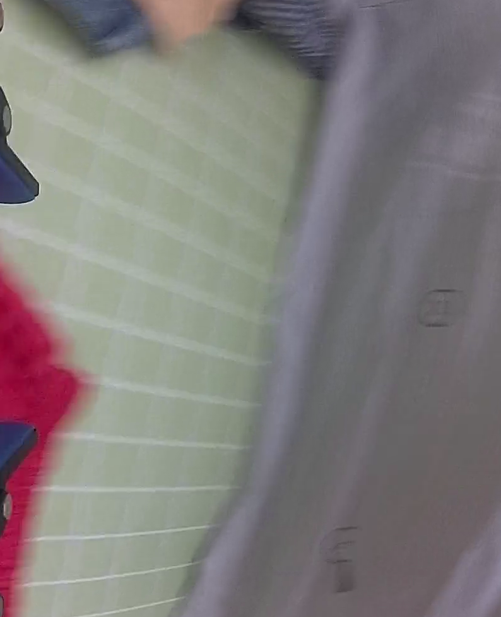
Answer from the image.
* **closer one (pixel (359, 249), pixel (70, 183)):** pixel (70, 183)
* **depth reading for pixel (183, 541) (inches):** 14.4
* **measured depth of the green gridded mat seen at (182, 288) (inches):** 13.7
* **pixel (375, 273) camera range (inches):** 16.1
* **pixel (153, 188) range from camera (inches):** 12.7
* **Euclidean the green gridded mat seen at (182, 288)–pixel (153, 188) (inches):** 3.0
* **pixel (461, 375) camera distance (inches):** 12.6
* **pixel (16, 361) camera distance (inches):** 9.4
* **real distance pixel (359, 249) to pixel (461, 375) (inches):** 6.2
